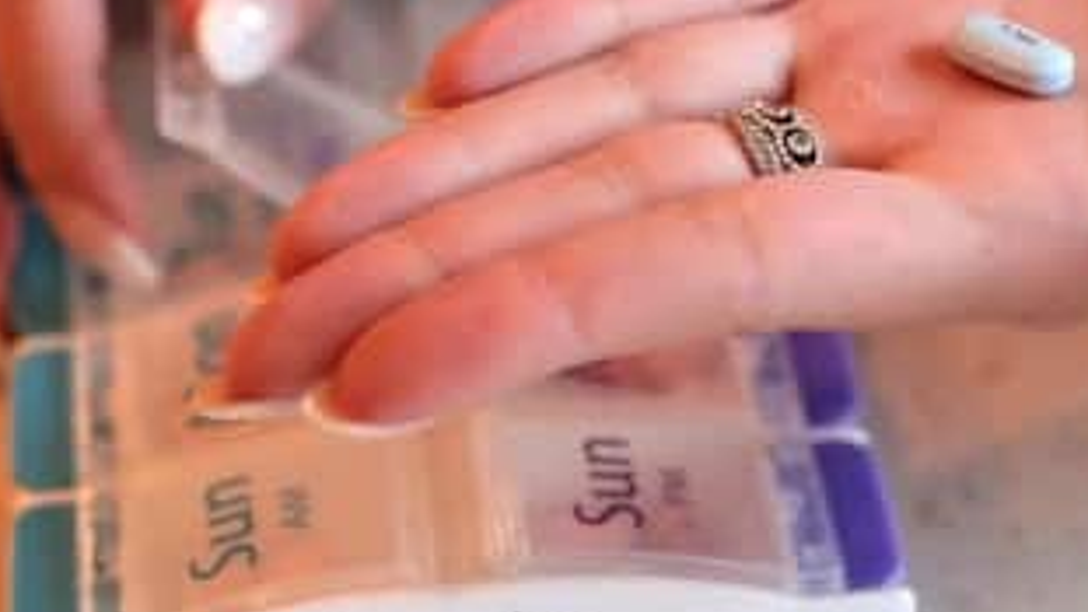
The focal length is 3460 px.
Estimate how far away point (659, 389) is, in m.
0.448
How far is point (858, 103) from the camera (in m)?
0.436
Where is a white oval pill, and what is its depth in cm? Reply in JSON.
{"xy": [1012, 54], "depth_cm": 43.4}
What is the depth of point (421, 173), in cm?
41.8
